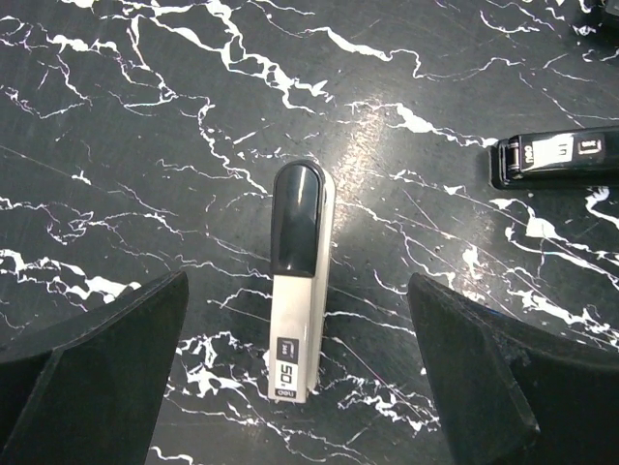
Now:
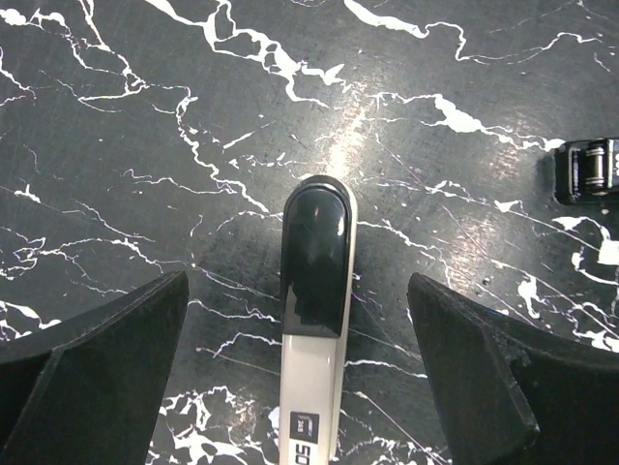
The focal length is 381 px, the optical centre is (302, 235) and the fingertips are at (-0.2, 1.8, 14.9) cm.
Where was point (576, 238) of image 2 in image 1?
[508, 216]
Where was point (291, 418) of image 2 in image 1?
[277, 342]
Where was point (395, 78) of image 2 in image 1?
[366, 91]
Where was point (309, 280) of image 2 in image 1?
[291, 231]
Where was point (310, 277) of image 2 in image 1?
[292, 229]
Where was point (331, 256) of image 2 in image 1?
[307, 213]
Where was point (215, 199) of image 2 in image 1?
[225, 182]
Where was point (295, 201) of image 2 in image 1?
[282, 174]
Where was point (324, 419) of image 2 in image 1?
[303, 345]
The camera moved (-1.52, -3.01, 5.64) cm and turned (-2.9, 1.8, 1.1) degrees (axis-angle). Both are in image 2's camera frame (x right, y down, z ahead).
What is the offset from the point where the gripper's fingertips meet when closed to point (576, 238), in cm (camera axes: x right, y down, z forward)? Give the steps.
Same point in image 1: (508, 216)
Lens distortion: small
Corrected for the turn = (508, 216) rotated by (2.9, -1.8, -1.1) degrees = (493, 193)
Parallax in x = 493 − 576 = -83 px
Pixels from centre = 493 − 302 = 191 px
Depth = (focal length × move right − pixels from centre × move ahead) / parallax = (381 × (-1.52) − 191 × 5.64) / (-83) = (-579.12 − 1077.24) / (-83) = -1656.36 / (-83) = 20.0 cm
Right of the camera ≈ 14.7 cm
Down from the camera ≈ 0.2 cm
Offset = (right, down, depth) − fingertips = (14.7, 0.2, 20.0) − (-0.2, 1.8, 14.9) = (14.9, -1.6, 5.1) cm
Between the fingers? no
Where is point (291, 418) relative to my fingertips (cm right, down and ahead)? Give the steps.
Same point in image 1: (277, 342)
Lens distortion: small
Corrected for the turn = (277, 342) rotated by (2.9, -1.8, -1.1) degrees = (267, 322)
Parallax in y = 322 − 418 = -96 px
Pixels from centre = 322 − 235 = 87 px
Depth = (focal length × move down − pixels from centre × move ahead) / parallax = (381 × (-3.01) − 87 × 5.64) / (-96) = (-1146.81 − 490.68) / (-96) = -1637.49 / (-96) = 17.1 cm
Right of the camera = (x − centre x) × depth / focal length = (291 − 302) × 17.1 / 381 = -0.5 cm
Down from the camera = (y − centre y) × depth / focal length = (418 − 235) × 17.1 / 381 = 8.2 cm
Offset = (right, down, depth) − fingertips = (-0.5, 8.2, 17.1) − (-0.2, 1.8, 14.9) = (-0.3, 6.4, 2.2) cm
Between the fingers? no
